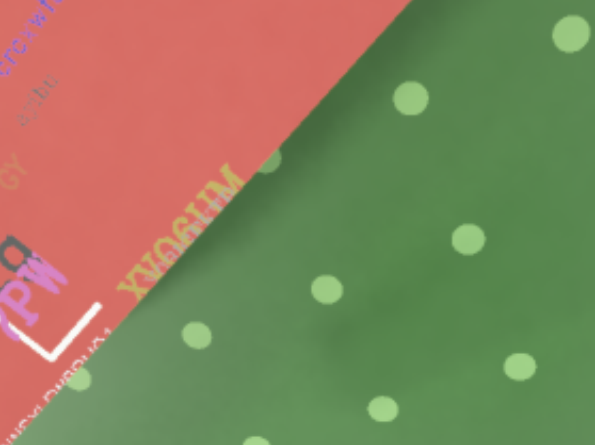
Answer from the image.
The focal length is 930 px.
(1) Is the point at (532, 30) at less than 3 inches from the camera?
Solution: No
(2) Where along the depth axis is the point at (295, 175), counting from the camera?
Solution: It's roughly 4.9 inches from the lens.
(3) How far is the point at (222, 394) to the point at (308, 177)?
Solution: approx 1.5 inches
